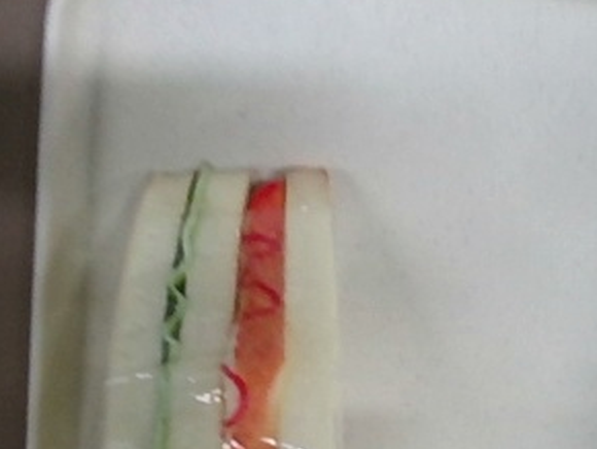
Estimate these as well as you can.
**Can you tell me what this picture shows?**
It shows a slightly blurry view of a sandwich in clear wrapping, with green and red fillings, lying in a plain off-white tray.

**How far into the scene is the cream tray seen at (x=550, y=165), counting from the camera in meters?**
0.21 m.

**Has pixel (x=281, y=66) got more than 0.5 m of space between it and the camera? Answer yes or no.**
No.

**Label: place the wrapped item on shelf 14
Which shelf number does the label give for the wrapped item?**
The label says shelf 14.

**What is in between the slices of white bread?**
Red and green fillings

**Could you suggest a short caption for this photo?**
Wrapped sandwich on a pale surface

